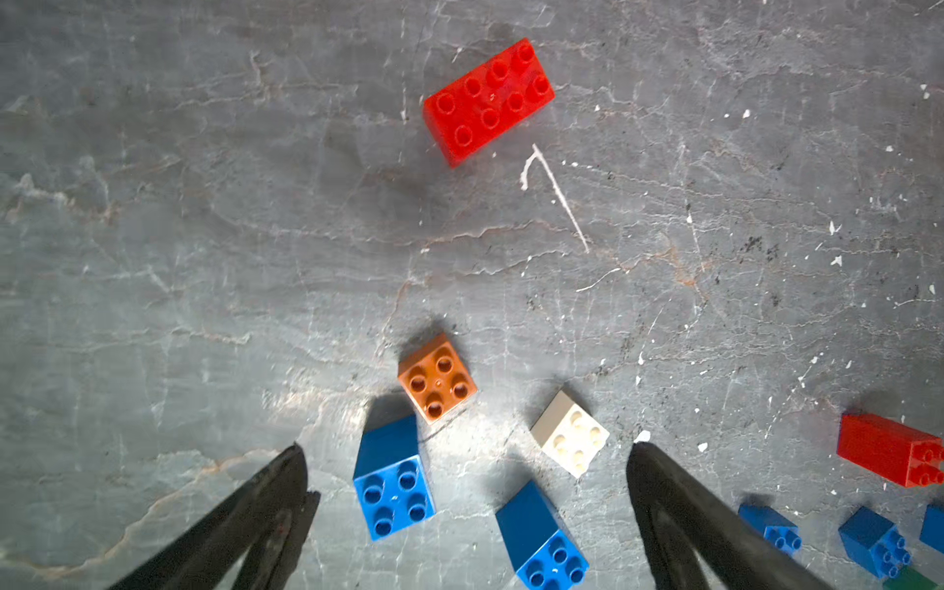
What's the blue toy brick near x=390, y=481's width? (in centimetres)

approximately 3.2 cm

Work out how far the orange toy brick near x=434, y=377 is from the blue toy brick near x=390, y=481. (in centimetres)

approximately 4.8 cm

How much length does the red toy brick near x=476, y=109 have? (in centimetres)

approximately 6.6 cm

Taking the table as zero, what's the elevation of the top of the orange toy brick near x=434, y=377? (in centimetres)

approximately 2.4 cm

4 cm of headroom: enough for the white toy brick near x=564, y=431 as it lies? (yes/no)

yes

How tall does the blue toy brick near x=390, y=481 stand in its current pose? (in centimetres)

approximately 4.1 cm

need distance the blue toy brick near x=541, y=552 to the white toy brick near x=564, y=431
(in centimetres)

approximately 5.7 cm

